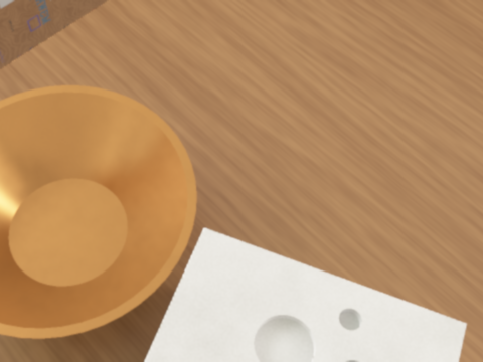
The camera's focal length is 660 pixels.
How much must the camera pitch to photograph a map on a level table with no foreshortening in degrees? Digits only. 30
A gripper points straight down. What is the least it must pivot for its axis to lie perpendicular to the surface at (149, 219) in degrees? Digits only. 47
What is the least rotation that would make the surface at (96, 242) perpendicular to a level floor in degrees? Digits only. 90
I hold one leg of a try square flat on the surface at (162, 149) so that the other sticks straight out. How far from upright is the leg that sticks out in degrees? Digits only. 48
